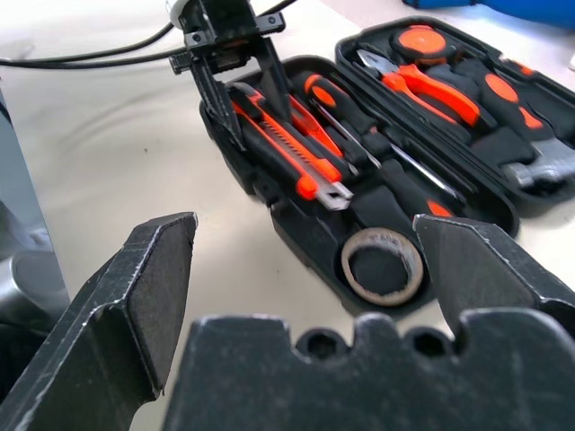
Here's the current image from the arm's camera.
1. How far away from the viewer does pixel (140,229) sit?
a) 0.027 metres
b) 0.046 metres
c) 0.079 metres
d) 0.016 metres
c) 0.079 metres
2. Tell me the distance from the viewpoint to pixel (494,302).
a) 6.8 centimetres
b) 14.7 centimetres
a) 6.8 centimetres
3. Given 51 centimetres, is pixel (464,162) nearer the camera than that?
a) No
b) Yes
b) Yes
